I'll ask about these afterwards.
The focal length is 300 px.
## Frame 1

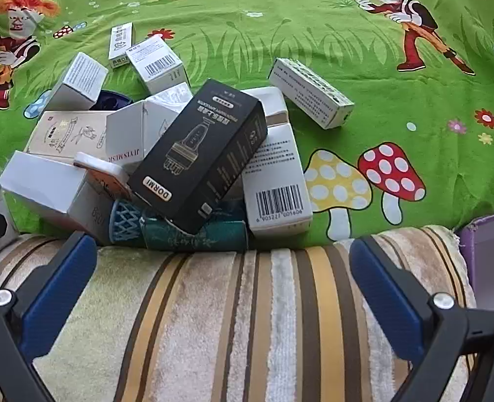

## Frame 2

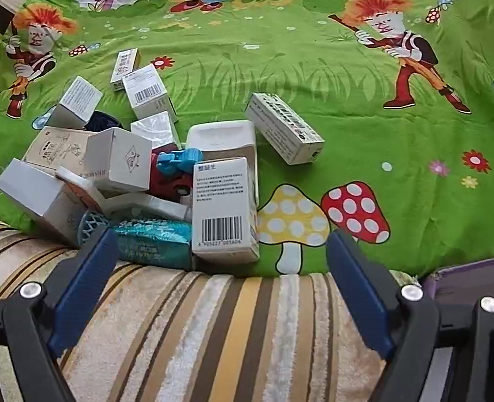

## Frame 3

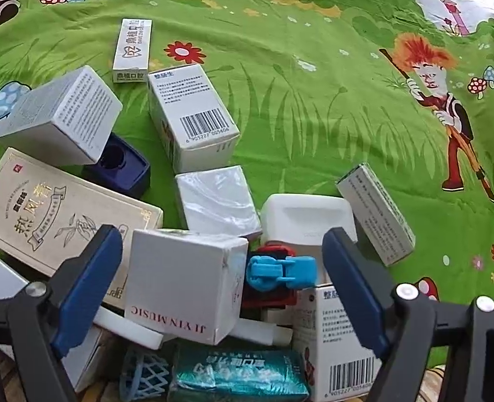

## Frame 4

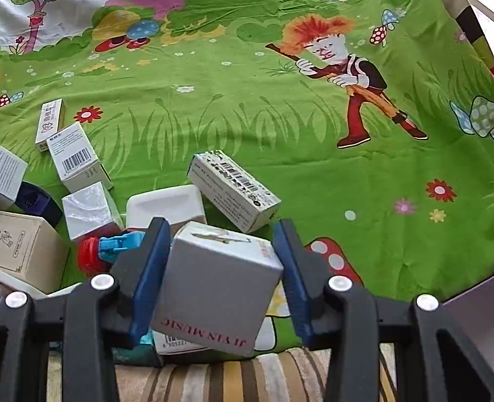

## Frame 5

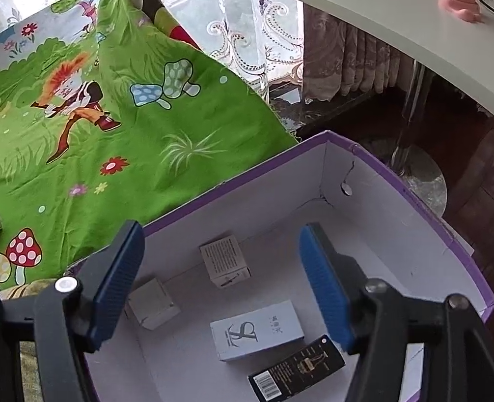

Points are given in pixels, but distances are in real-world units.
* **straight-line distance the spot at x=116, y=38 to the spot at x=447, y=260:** 52.6 centimeters
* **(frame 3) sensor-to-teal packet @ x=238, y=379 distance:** 13.2 centimeters
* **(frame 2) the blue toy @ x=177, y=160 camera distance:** 22.6 centimeters
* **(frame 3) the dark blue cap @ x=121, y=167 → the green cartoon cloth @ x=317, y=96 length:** 19.2 centimeters
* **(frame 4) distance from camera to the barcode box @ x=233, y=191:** 21.8 centimeters
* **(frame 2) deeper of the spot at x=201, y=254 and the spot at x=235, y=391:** The spot at x=201, y=254
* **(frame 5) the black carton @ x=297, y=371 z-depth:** 24.2 centimeters
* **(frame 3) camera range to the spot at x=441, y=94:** 33.7 centimeters
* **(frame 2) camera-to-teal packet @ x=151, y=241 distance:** 20.4 centimeters
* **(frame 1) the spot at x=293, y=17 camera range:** 32.1 centimeters
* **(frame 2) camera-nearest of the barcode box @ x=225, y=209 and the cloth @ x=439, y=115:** The barcode box
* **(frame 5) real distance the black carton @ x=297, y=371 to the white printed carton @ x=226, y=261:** 13.5 centimeters
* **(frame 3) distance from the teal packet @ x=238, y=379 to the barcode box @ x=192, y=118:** 14.9 centimeters
